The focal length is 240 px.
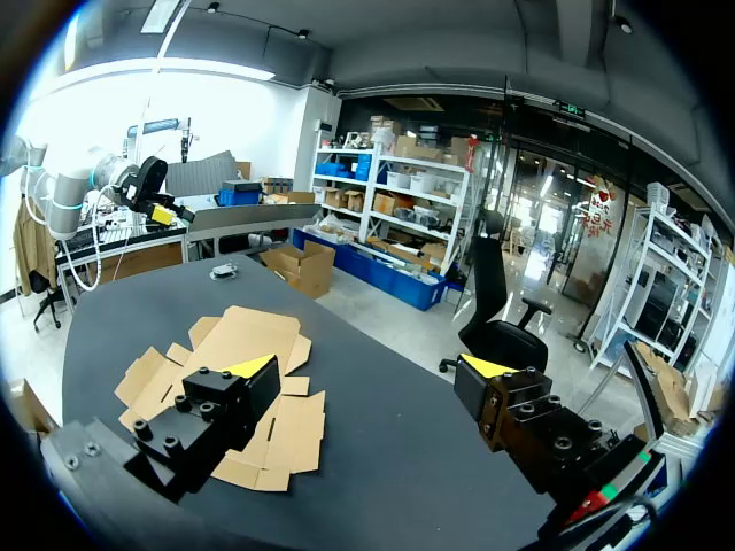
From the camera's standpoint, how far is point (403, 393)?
15.51 inches

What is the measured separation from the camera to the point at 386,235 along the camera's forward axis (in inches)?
125.70

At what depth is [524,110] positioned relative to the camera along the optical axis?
6.364 ft

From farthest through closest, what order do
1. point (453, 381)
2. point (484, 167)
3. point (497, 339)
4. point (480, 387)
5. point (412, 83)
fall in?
1. point (412, 83)
2. point (484, 167)
3. point (453, 381)
4. point (497, 339)
5. point (480, 387)

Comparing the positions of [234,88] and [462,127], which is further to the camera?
[462,127]

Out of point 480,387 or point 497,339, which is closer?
point 480,387

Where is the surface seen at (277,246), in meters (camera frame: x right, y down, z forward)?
(-0.939, -0.302, 2.314)

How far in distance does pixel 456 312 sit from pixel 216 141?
3643mm

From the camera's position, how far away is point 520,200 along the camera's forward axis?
3.647m

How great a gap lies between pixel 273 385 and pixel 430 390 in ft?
1.244

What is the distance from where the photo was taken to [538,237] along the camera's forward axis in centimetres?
357.9

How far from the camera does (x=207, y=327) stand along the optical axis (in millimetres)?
431

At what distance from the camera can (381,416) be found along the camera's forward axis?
0.340 m

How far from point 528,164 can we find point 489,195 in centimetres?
243.2

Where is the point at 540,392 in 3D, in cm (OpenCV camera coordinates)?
(6.2, 4.2, 6.4)

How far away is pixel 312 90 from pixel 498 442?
4.247 meters

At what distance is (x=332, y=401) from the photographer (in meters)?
0.353

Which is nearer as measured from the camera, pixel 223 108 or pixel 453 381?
pixel 453 381

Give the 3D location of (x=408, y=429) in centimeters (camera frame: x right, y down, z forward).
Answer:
(5.9, 24.0, 31.9)

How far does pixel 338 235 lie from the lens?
2952 mm

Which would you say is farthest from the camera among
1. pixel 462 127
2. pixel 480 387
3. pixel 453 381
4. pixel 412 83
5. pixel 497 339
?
pixel 462 127

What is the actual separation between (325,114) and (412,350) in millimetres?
3734

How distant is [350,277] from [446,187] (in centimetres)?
146.8
